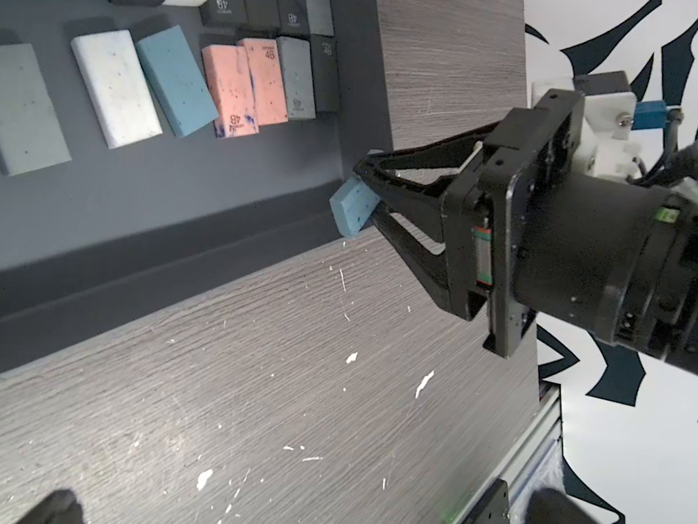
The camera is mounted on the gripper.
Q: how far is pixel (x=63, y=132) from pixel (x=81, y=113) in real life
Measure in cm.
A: 1.2 cm
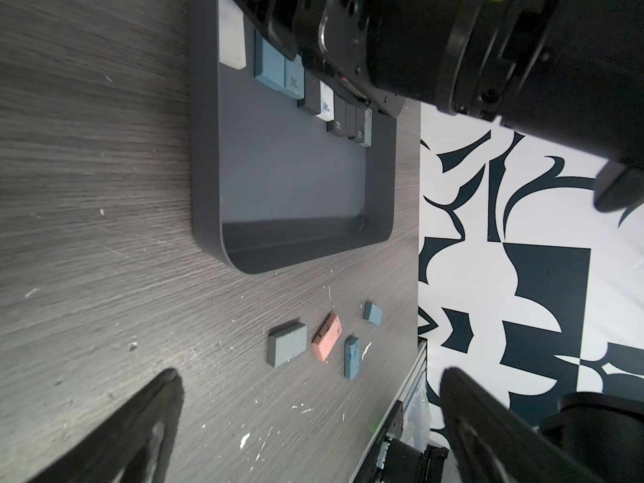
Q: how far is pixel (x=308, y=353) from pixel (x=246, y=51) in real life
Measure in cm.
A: 27.2 cm
